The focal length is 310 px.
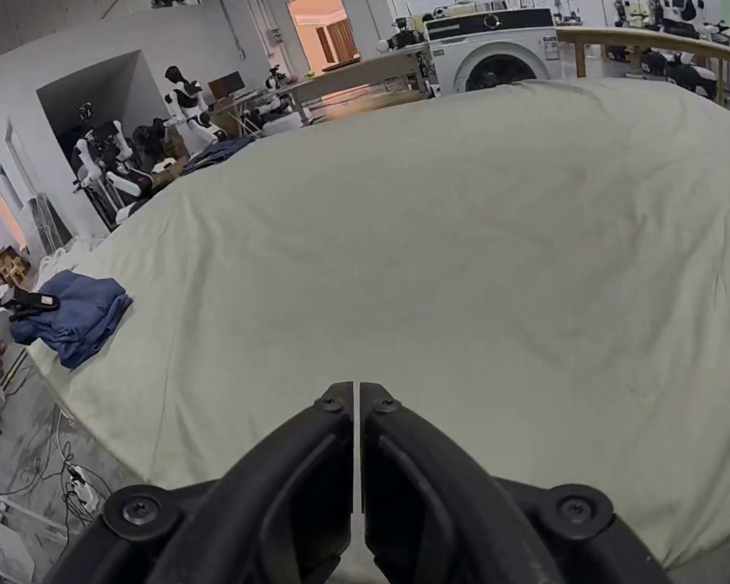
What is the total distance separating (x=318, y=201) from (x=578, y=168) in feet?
1.29

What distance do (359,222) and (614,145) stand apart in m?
0.43

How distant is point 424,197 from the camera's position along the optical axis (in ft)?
1.26

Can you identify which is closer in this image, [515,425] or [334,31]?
[515,425]

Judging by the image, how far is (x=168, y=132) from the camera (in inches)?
144.77

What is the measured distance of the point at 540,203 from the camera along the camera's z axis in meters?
0.31

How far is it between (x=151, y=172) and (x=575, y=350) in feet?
11.91

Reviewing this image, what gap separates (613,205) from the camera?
26.5 centimetres

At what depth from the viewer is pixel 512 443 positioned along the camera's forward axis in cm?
16.3

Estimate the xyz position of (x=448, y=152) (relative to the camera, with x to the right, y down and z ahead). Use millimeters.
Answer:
(143, -232, 471)

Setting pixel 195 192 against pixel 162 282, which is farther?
pixel 195 192

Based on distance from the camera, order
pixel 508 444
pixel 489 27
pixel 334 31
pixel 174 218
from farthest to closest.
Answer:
1. pixel 334 31
2. pixel 489 27
3. pixel 174 218
4. pixel 508 444

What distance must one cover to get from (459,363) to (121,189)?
3340 millimetres

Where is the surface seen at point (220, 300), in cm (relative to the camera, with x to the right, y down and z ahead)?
(-17.4, 1.4, 34.7)

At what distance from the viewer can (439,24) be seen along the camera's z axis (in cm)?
93.5

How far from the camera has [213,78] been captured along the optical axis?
4.16m

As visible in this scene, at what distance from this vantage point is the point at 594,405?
15.5cm

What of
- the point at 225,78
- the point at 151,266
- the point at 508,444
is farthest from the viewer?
the point at 225,78

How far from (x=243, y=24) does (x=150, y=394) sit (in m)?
6.67

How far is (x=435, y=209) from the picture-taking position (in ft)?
1.18

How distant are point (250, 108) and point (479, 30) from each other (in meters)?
3.84

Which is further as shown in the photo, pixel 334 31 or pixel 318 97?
pixel 334 31

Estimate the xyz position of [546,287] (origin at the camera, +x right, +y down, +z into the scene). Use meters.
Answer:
(0.152, 0.000, 0.231)
